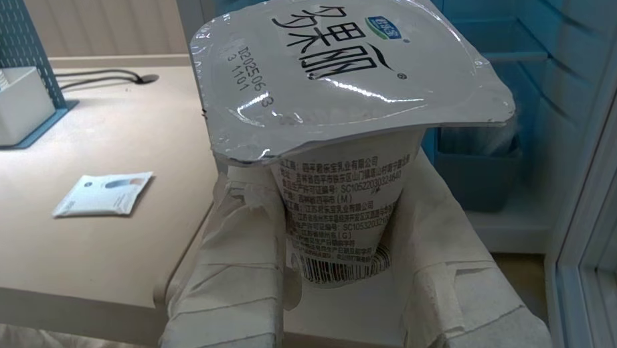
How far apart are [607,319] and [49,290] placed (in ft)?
1.871

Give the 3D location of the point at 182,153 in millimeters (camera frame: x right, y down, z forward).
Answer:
(-216, -34, 733)

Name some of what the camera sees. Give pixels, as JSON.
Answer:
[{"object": "white foil-lidded yogurt cup", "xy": [344, 130]}]

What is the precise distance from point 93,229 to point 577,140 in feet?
1.915

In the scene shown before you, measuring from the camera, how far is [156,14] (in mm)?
1020

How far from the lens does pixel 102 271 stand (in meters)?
0.524

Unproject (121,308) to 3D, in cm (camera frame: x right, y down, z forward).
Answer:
(-21.5, 15.3, 48.9)

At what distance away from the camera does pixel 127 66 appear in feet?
3.600

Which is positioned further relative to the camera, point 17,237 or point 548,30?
point 17,237

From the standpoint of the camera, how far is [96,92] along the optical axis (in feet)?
3.242

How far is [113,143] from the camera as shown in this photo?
2.579ft

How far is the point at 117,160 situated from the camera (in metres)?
0.734

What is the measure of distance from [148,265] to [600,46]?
1.678 feet

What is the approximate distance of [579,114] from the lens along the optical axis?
38.8 cm

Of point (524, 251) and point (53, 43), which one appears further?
point (53, 43)

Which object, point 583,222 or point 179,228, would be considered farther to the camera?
point 179,228

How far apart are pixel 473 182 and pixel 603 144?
130 millimetres

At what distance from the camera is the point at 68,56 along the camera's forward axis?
1.125 metres
